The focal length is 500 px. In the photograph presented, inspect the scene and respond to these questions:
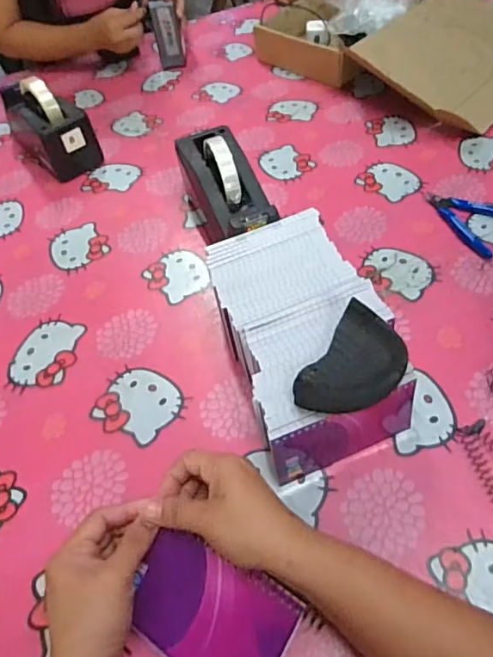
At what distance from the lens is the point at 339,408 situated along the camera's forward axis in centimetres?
40.8

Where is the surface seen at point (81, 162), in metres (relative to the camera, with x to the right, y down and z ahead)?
(-0.250, -0.255, 0.730)

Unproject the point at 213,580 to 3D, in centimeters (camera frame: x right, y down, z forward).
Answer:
(-2.3, 17.8, 41.2)

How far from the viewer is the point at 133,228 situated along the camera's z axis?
67.4 centimetres

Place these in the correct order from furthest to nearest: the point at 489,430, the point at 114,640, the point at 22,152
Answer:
the point at 22,152, the point at 489,430, the point at 114,640

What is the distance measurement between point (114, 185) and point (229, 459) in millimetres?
490

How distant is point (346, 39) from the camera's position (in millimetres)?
872

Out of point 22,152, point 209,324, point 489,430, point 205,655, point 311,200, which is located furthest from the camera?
point 22,152

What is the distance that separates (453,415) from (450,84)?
1.950ft

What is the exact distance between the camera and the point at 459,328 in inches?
21.02

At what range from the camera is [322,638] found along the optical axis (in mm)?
410

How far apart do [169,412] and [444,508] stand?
259 mm

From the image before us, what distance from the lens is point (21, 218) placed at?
0.712m

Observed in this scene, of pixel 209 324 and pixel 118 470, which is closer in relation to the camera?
pixel 118 470

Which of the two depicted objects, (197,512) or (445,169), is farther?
(445,169)

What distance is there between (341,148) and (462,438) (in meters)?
0.452

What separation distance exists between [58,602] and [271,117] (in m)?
0.699

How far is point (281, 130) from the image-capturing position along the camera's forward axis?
76.9 centimetres

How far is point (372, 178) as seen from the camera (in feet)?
2.221

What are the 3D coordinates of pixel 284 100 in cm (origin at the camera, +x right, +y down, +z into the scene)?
(6.7, -40.4, 81.8)

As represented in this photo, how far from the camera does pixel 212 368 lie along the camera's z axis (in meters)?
0.539

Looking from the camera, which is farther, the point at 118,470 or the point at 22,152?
the point at 22,152

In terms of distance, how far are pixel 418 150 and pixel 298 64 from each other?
30.3 cm
